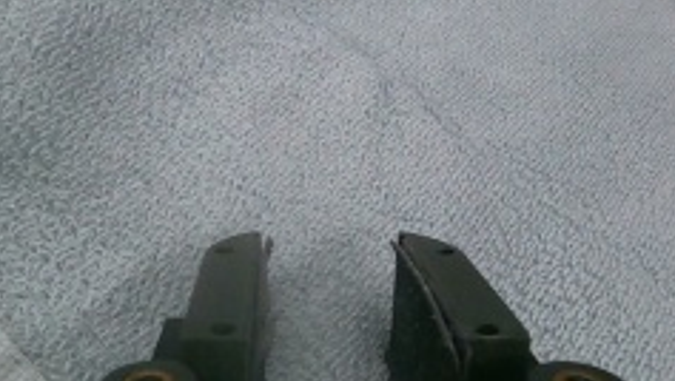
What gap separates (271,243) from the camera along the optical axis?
105 mm

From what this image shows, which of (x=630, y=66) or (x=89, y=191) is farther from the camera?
(x=630, y=66)

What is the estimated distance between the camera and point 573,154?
6.38 inches

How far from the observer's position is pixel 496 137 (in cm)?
15.5

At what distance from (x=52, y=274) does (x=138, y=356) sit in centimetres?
1.8

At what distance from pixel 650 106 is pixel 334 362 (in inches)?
5.36

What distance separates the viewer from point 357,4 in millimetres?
174

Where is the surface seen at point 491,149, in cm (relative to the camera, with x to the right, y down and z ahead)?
(3.5, -0.9, 15.0)

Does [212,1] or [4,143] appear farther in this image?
[212,1]

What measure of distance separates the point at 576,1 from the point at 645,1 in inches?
1.12

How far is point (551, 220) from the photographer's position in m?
0.138

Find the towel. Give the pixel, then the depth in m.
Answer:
[465,89], 0.167 m

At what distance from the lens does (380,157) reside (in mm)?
133

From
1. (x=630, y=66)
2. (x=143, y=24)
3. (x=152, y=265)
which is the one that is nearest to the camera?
(x=152, y=265)

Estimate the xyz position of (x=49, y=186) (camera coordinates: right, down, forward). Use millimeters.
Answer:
(-47, -1, 97)

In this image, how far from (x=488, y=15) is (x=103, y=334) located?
148 mm

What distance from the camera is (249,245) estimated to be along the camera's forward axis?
94mm

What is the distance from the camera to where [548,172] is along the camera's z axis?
15.2 centimetres
